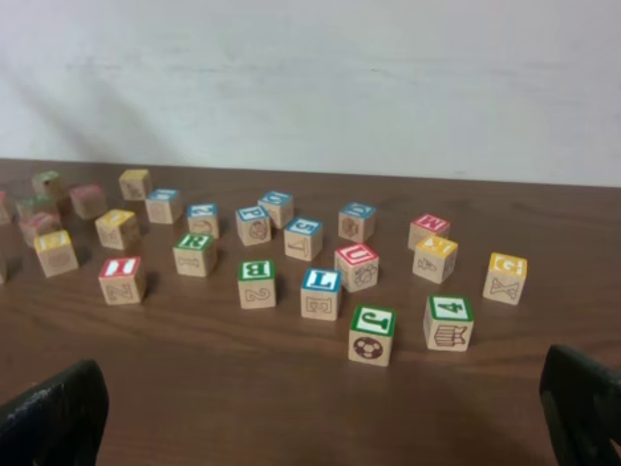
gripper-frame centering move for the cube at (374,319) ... Right by 4.4 cm, then down by 11.5 cm.
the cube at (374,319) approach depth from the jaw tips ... 19.1 cm.
